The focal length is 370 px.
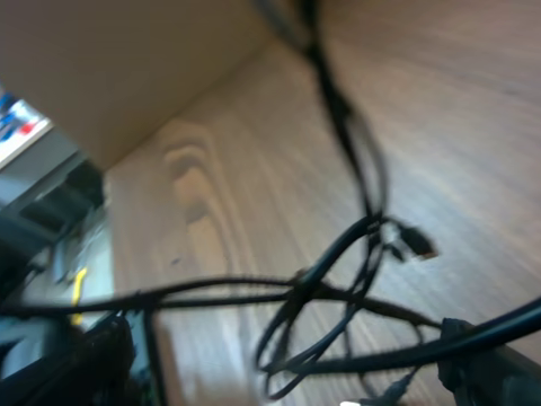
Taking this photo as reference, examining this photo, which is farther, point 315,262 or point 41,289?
point 41,289

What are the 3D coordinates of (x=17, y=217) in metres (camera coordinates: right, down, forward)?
(-1.575, 0.089, 2.352)

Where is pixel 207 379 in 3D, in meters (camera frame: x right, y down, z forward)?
(-0.064, 0.181, 0.377)

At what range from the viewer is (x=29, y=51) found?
2.100 feet

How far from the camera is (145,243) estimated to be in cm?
57.2

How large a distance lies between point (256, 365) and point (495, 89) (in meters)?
0.40

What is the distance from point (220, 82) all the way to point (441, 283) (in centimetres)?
61.2

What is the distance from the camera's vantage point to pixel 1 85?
2.152 feet

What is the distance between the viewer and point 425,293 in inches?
12.29

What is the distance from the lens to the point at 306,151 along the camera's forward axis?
50.3 centimetres

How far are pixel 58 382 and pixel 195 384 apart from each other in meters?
0.35

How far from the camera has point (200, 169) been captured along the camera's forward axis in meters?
0.61

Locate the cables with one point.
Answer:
(328, 294)

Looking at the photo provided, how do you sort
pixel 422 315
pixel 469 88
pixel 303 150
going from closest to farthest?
pixel 422 315, pixel 469 88, pixel 303 150

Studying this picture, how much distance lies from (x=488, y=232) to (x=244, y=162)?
35.1cm

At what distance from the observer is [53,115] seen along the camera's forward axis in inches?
27.98

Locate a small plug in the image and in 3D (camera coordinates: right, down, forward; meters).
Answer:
(418, 241), at (0.142, 0.037, 0.342)

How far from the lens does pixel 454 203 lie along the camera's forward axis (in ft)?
1.13

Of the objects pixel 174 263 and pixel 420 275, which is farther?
pixel 174 263
